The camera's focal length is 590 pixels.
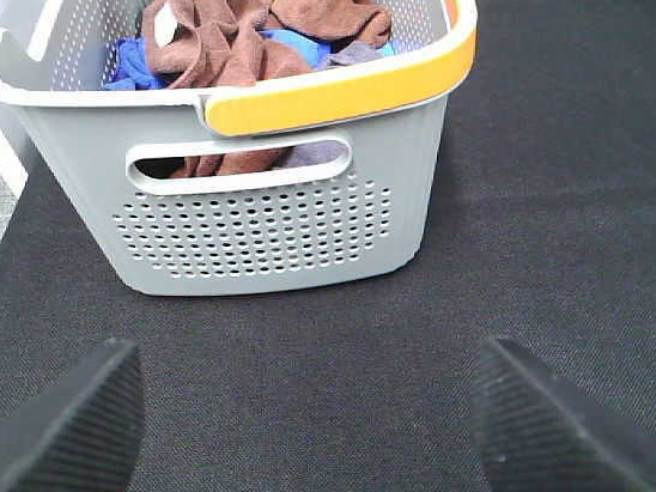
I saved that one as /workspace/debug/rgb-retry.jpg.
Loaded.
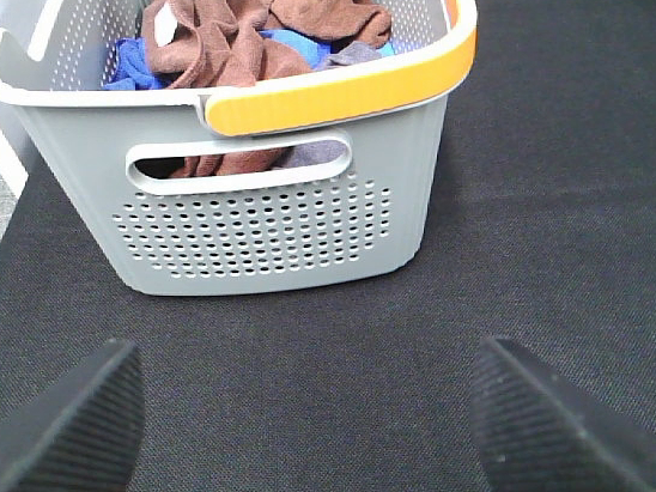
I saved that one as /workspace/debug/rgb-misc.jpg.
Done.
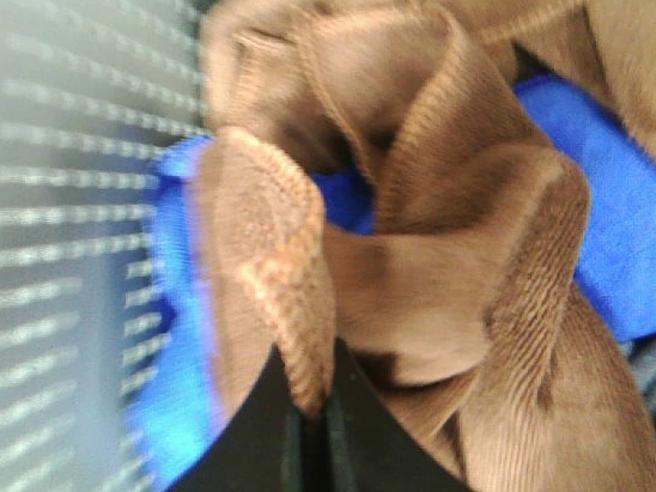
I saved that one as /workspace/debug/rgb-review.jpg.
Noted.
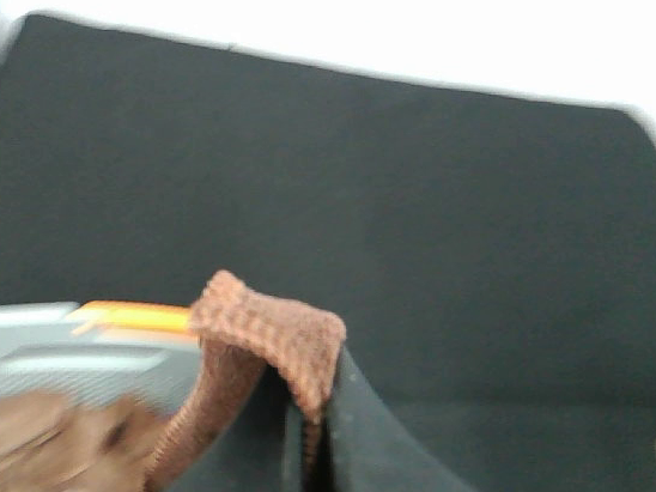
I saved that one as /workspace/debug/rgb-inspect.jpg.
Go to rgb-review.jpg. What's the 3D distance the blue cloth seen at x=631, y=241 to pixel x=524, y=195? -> roughly 5.8 cm
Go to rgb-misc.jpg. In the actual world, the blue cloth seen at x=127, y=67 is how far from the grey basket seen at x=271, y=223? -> That's roughly 22.4 cm.
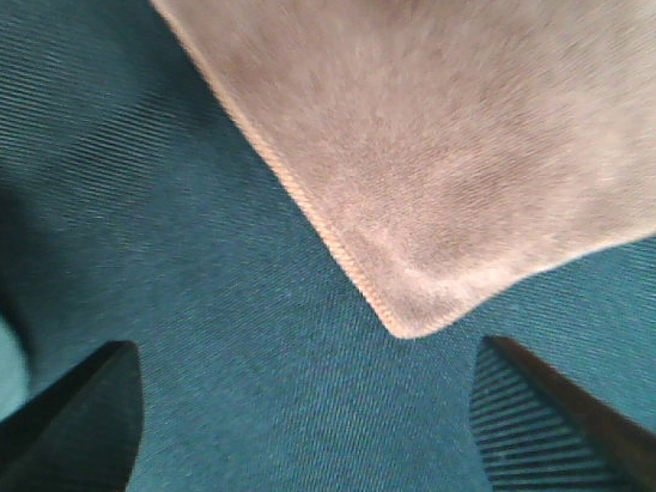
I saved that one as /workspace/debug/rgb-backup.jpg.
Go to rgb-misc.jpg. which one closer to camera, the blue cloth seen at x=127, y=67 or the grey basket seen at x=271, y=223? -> The grey basket is in front.
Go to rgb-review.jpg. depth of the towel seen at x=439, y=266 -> Looks like 14.7 cm.
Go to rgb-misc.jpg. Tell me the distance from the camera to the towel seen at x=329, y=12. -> 52.6 cm from the camera.
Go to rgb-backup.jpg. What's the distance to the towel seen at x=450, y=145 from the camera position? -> I'd say 20.6 cm.
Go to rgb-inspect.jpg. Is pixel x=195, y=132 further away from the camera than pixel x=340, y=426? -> yes
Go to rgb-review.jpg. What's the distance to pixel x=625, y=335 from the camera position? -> Close to 18.8 cm.
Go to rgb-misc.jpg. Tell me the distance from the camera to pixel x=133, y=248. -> The camera is 37.4 cm from pixel x=133, y=248.
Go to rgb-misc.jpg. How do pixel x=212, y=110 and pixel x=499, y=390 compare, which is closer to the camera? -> The nearer one is pixel x=499, y=390.
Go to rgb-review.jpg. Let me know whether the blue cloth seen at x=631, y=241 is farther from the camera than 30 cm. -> no
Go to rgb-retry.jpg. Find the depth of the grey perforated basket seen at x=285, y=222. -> About 35.8 cm from the camera.
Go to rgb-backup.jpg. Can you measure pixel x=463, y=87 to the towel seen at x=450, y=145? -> Estimated: 2.0 cm.
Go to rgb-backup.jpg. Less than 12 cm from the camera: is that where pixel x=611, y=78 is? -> no
